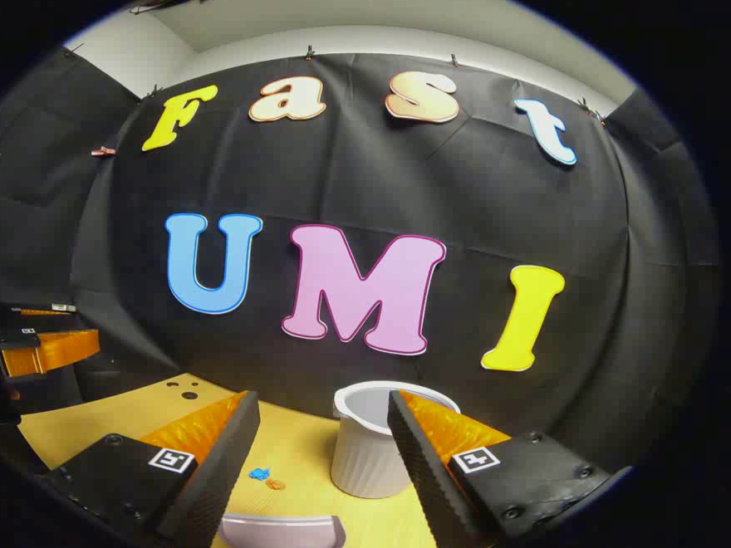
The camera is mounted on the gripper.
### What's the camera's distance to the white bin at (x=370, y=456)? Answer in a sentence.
The camera is separated from the white bin at (x=370, y=456) by 273 millimetres.

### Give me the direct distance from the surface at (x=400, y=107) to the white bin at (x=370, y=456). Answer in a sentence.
Going straight from the surface at (x=400, y=107) to the white bin at (x=370, y=456) covers 739 millimetres.

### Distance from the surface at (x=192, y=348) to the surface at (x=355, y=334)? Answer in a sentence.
A string stretched from the surface at (x=355, y=334) to the surface at (x=192, y=348) would measure 472 millimetres.

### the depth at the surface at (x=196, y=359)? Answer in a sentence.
Measured from the camera, the surface at (x=196, y=359) is 613 millimetres away.

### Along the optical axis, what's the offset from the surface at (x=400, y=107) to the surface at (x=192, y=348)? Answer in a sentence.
The difference in camera distance, the surface at (x=192, y=348) minus the surface at (x=400, y=107), is 104 millimetres.

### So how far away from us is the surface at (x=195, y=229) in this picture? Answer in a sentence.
The scene depth at the surface at (x=195, y=229) is 551 millimetres.

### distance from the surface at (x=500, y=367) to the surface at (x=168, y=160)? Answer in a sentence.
The distance from the surface at (x=500, y=367) to the surface at (x=168, y=160) is 1061 millimetres.

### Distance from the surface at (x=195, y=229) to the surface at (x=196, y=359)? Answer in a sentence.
Between the surface at (x=196, y=359) and the surface at (x=195, y=229), the distance is 420 millimetres.

